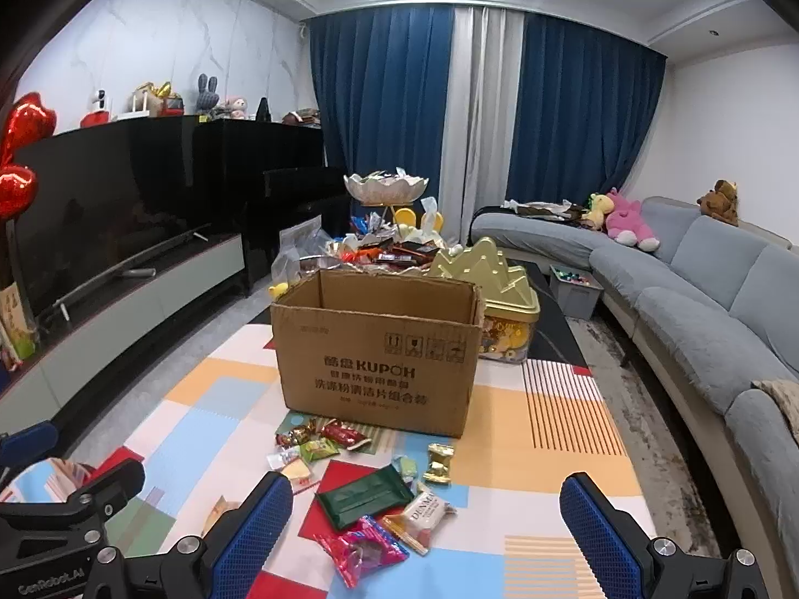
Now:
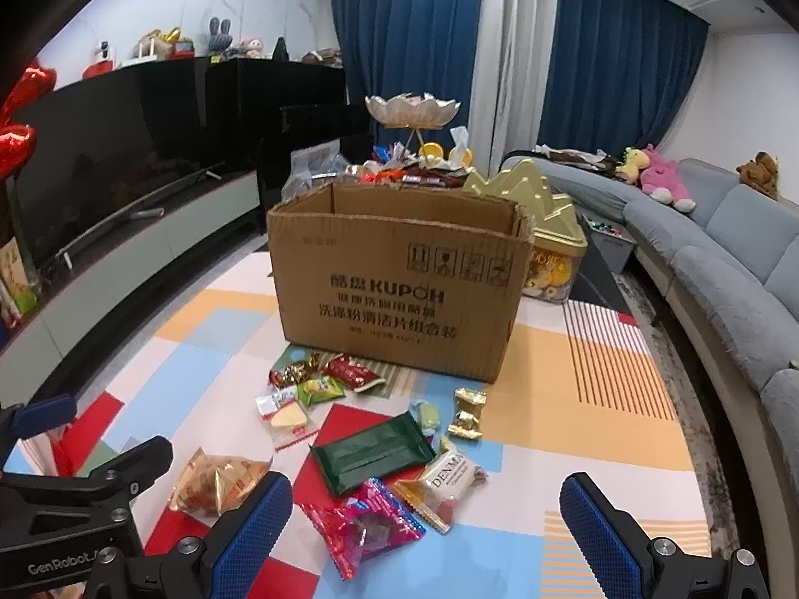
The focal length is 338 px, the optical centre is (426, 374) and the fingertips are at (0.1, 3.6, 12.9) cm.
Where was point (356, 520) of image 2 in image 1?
[355, 544]
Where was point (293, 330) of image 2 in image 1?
[293, 399]
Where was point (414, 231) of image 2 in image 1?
[389, 323]
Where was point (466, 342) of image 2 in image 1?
[434, 407]
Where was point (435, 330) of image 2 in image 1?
[409, 398]
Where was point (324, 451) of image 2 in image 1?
[325, 497]
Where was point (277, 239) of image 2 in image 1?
[279, 327]
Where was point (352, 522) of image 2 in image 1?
[352, 545]
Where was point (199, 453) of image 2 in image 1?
[221, 500]
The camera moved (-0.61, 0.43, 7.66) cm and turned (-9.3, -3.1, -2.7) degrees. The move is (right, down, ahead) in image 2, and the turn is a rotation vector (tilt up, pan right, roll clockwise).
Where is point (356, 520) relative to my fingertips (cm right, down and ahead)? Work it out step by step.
In image 1: (355, 544)
Lens distortion: too large to triangulate
Depth by eye: about 19.2 cm
Right of the camera: about -4.4 cm
Down from the camera: about 9.0 cm
From the fingertips = (right, down, depth) - fingertips = (-4.4, 9.0, 19.2) - (0.1, 3.6, 12.9) = (-4.5, 5.4, 6.3) cm
Between the fingers? no
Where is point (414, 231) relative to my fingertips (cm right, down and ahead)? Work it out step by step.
In image 1: (389, 323)
Lens distortion: too large to triangulate
Depth by eye: about 23.9 cm
Right of the camera: about -0.9 cm
Down from the camera: about -10.8 cm
From the fingertips = (right, down, depth) - fingertips = (-0.9, -10.8, 23.9) - (0.1, 3.6, 12.9) = (-1.0, -14.4, 11.0) cm
Between the fingers? no
